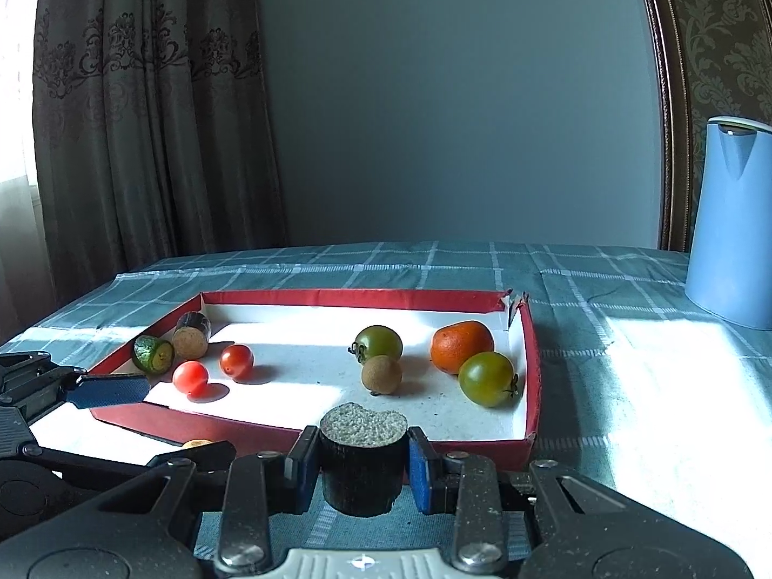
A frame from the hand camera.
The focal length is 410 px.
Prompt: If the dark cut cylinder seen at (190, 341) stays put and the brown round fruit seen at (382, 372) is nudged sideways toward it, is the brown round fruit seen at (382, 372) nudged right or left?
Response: Left

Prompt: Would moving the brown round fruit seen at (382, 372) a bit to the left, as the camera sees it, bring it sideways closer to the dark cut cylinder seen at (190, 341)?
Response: Yes

